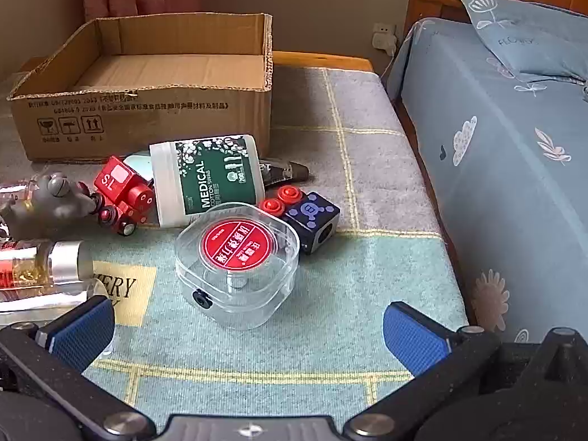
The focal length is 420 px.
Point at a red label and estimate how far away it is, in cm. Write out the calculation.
Location: (238, 264)
Edges: (200, 244), (277, 244)
Apparent size = 277 - 200 = 77 px
Real size ≈ 5.0 cm
Distance = focal length × real size / apparent size = 420 × 5.0 / 77 = 27.3 cm
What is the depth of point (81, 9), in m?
0.813
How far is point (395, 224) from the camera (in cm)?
34.2
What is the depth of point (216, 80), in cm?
49.6
